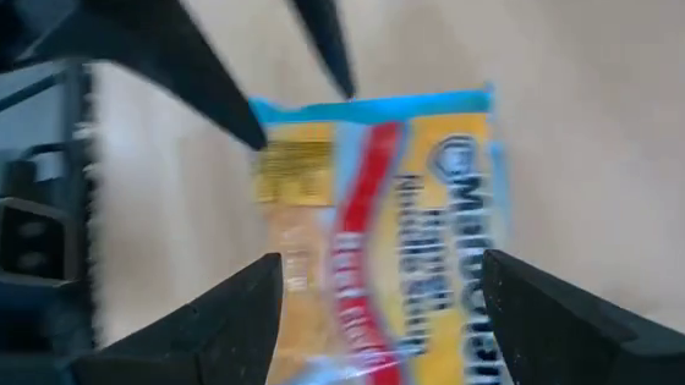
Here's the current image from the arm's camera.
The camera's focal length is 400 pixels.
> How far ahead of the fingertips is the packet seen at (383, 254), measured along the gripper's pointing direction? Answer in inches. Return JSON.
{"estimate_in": 1.6}
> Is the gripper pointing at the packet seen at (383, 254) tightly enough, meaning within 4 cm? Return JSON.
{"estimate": true}
